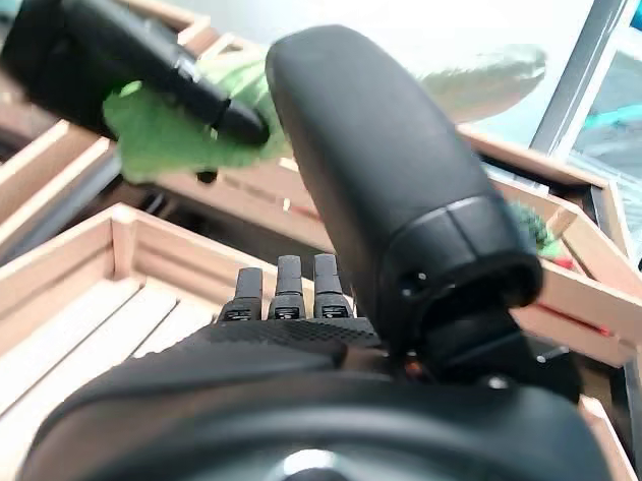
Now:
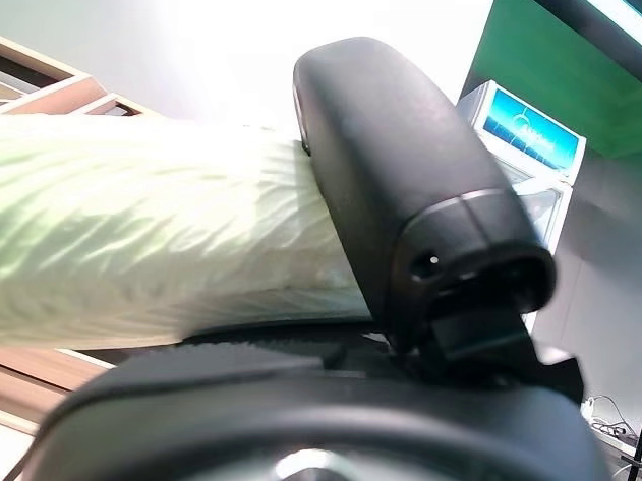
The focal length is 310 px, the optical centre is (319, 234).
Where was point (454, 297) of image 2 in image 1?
on the gripper
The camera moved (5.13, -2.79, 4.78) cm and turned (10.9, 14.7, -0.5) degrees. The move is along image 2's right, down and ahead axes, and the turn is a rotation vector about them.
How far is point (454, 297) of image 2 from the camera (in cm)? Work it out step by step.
Same point in image 1: it moves with the camera, so can't triangulate
Depth by eye ≈ 5.8 cm
